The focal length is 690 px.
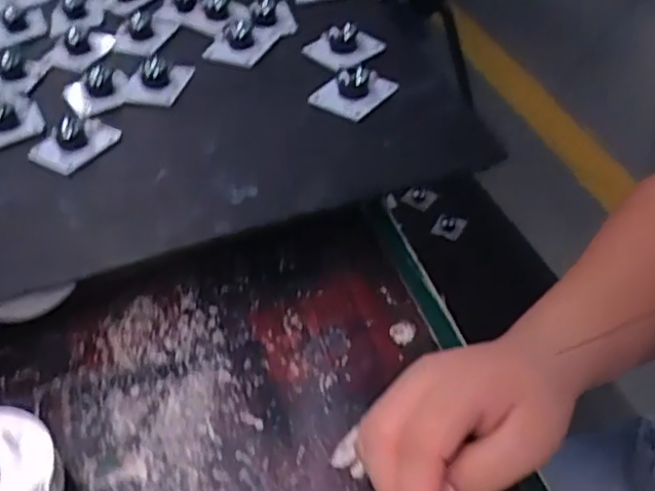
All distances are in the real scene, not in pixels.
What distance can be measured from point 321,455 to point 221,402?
0.203 feet

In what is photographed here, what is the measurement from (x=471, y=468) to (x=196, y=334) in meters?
0.185

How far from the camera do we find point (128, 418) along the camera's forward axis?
0.362 m

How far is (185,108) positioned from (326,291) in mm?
173

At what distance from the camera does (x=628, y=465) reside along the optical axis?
0.492m

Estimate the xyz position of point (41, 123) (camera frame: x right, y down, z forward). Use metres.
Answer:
(-0.191, -0.081, 0.466)

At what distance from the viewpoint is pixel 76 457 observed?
348 millimetres

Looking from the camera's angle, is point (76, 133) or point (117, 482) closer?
point (117, 482)

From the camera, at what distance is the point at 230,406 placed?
1.176ft

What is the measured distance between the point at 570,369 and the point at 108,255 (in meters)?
0.241

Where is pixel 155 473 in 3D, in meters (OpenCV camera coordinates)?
(-0.086, 0.114, 0.338)

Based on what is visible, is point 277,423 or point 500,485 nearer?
point 500,485

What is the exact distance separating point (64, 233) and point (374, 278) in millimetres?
175

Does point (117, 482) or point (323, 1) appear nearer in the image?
point (117, 482)

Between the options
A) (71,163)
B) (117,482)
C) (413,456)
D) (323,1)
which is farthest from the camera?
(323,1)

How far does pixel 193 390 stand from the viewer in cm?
36.6

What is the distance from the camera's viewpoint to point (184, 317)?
1.328ft

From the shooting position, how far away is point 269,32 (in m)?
0.528

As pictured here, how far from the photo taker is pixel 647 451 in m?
0.501

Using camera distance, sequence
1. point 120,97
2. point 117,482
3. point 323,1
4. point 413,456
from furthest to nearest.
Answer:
1. point 323,1
2. point 120,97
3. point 117,482
4. point 413,456

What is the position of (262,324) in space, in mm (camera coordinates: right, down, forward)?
(-37, 46, 393)

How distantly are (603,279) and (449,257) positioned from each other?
0.676m

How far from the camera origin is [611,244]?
1.281ft
